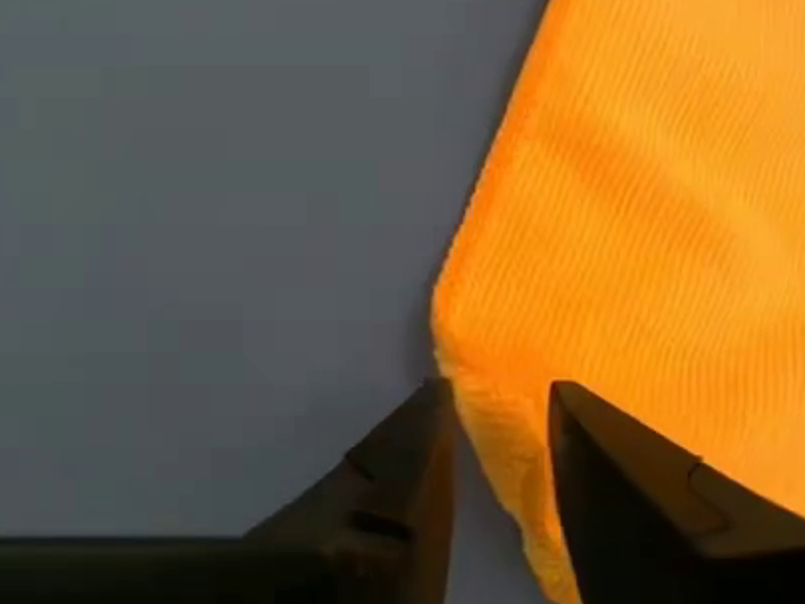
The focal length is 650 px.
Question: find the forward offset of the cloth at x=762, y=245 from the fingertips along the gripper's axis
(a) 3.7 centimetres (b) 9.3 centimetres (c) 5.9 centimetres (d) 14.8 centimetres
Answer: (c) 5.9 centimetres

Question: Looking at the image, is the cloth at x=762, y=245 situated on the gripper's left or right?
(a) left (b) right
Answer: (b) right

